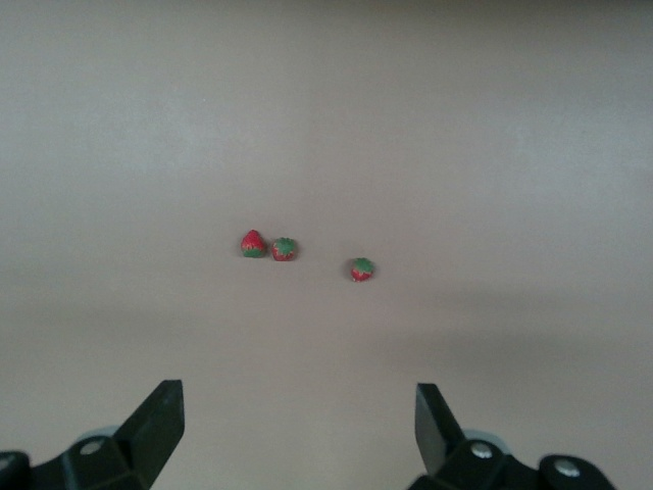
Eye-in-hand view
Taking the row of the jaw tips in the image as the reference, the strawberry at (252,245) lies above it.
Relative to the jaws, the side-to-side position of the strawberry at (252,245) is 9.3 cm to the left.
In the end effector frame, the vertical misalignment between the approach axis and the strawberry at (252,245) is 1.6 cm up.
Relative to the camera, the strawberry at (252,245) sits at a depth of 55.5 cm.
